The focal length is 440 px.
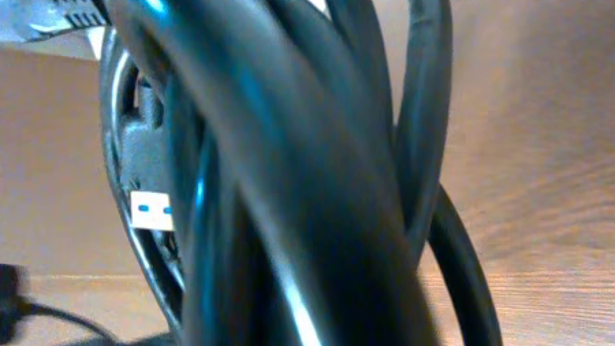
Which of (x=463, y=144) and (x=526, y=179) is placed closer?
(x=526, y=179)

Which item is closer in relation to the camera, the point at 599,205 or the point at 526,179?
the point at 599,205

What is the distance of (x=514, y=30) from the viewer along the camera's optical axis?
0.264 meters

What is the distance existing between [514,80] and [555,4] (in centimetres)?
4.8

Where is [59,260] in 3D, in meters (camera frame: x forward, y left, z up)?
(0.764, 0.399, -0.141)

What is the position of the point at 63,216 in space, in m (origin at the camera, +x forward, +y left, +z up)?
(0.784, 0.403, -0.072)

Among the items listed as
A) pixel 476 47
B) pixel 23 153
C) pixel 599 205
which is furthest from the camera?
pixel 23 153

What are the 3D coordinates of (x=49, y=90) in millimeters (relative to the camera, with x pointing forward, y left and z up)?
(830, 455, 147)

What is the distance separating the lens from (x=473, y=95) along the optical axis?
0.303 m

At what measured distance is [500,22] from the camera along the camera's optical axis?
0.912 feet

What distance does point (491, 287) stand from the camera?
27.3 centimetres

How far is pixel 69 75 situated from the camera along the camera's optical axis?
0.846m

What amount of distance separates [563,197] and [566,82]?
6.1 cm

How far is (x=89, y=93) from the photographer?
2.776 feet

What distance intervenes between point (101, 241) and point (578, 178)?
759mm

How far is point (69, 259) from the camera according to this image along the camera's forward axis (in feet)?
2.520

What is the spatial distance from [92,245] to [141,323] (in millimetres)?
155

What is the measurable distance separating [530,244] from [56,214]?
2.510 ft

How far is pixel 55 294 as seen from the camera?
2.444 ft

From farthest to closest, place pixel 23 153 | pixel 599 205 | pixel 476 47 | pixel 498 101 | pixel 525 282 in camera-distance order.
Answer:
1. pixel 23 153
2. pixel 476 47
3. pixel 498 101
4. pixel 525 282
5. pixel 599 205

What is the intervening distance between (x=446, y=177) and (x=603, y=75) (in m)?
0.147

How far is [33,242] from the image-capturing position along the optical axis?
76.3cm

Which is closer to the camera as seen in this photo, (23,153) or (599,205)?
(599,205)
